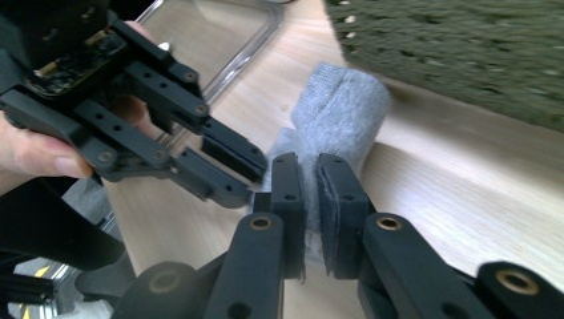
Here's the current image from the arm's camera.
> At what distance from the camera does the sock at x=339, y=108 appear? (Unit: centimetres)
10.8 cm
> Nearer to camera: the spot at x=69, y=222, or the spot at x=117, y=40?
the spot at x=117, y=40
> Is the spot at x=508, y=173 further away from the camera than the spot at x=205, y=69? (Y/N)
N
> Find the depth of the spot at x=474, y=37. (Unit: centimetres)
11.4 cm
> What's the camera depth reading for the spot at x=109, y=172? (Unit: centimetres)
12.9 cm
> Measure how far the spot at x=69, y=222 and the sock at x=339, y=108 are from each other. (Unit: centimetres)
44.2 cm
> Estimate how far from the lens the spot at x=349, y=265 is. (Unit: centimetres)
7.6 cm
